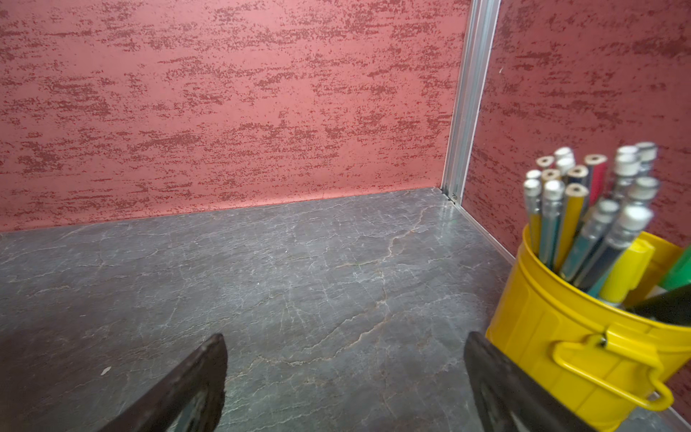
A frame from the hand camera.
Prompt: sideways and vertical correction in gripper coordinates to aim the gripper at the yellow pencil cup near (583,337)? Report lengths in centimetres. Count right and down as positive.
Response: (+12.9, +2.6)

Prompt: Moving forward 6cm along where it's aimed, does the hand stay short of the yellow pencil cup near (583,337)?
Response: no

